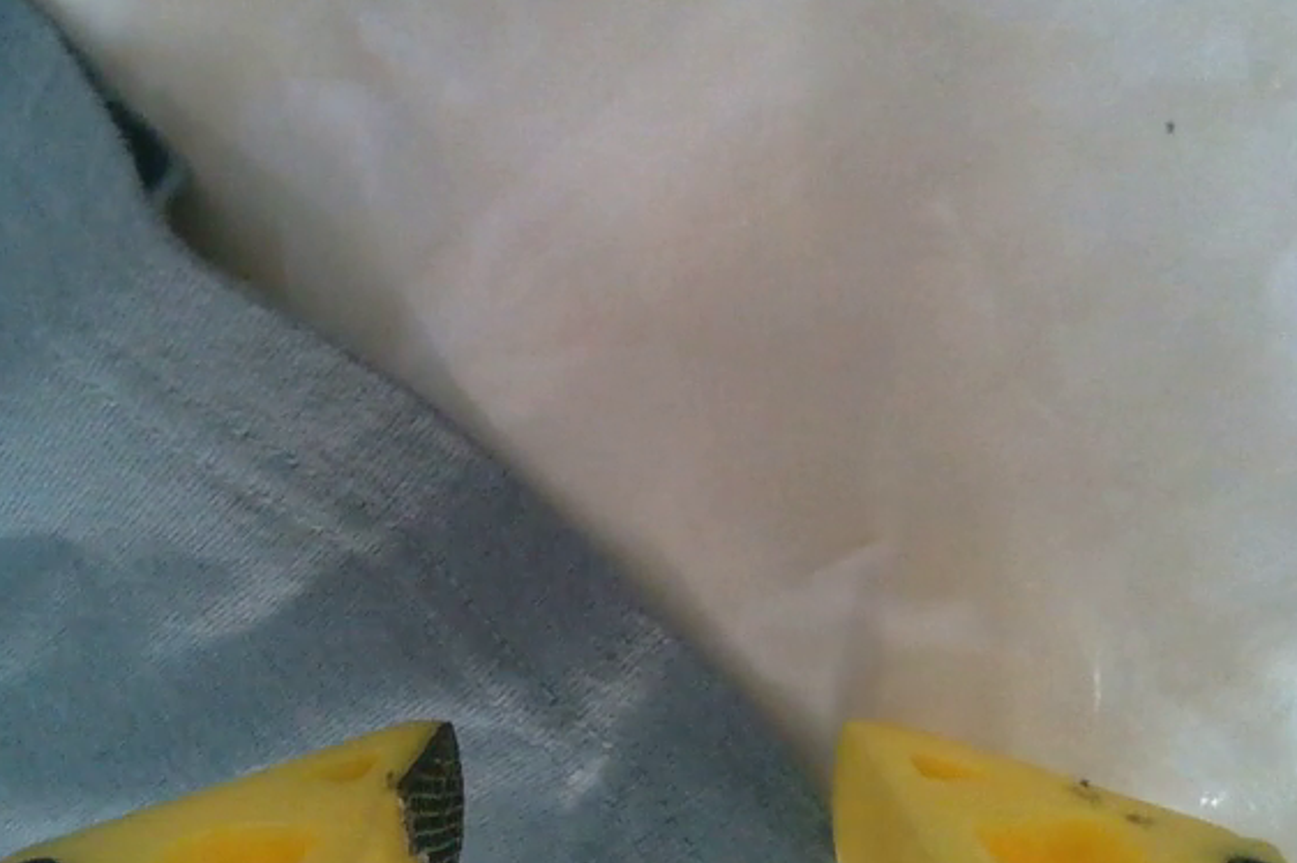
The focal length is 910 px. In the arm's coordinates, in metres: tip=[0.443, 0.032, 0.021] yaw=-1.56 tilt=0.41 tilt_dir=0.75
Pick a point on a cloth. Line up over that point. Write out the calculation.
Cloth: pixel (201, 552)
Where the gripper would land: (670, 720)
Offset right in the image: about -0.058 m
Offset up in the image: about 0.018 m
Image right, in the arm's axes = (cos(yaw), sin(yaw)) = (cos(-1.56), sin(-1.56)) = (0.011, -1.000)
Image up, in the arm's axes = (-sin(yaw), cos(yaw)) = (1.000, 0.011)
Move = offset right * image right + offset up * image up = -0.058 * (0.011, -1.000) + 0.018 * (1.000, 0.011) = (0.017, 0.058) m
Target = tip + move = (0.443, 0.032) + (0.017, 0.058) = (0.460, 0.090) m
Distance to move = sqrt(0.017^2 + 0.058^2) = 0.060 m
Already lined up (within 0.02 m)? 0.060 >= 0.02, so no
